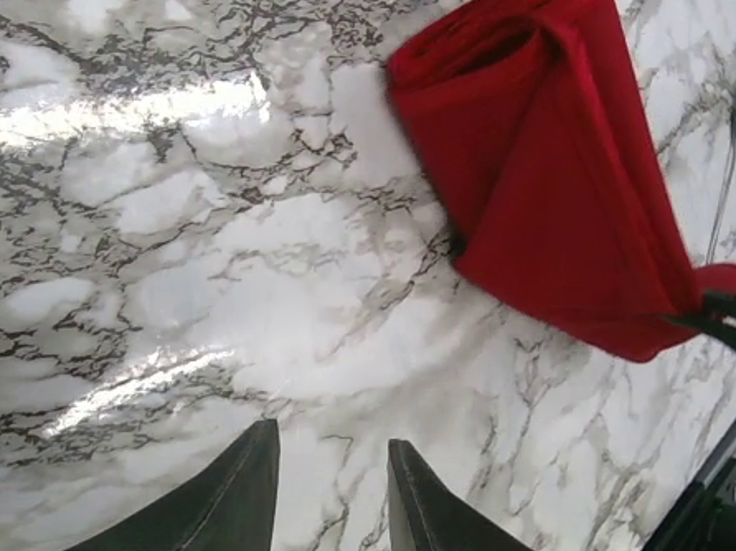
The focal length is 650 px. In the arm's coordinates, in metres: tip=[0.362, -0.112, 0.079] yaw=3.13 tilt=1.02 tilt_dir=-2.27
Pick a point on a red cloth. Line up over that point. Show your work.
Red cloth: pixel (514, 93)
Where the gripper would land: (186, 412)
Error right in the image ~ 0.103 m
Error up in the image ~ 0.101 m
Image right, in the arm's axes = (cos(yaw), sin(yaw)) = (cos(3.13), sin(3.13)) = (-1.000, 0.012)
Image up, in the arm's axes = (-sin(yaw), cos(yaw)) = (-0.012, -1.000)
Move = error right * image right + error up * image up = 0.103 * (-1.000, 0.012) + 0.101 * (-0.012, -1.000) = (-0.104, -0.100) m
New position = tip + move = (0.362, -0.112) + (-0.104, -0.100) = (0.258, -0.212) m
Distance to move = sqrt((-0.104)**2 + (-0.100)**2) = 0.144 m
Already lined up (within 0.02 m)? 0.144 >= 0.02, so no
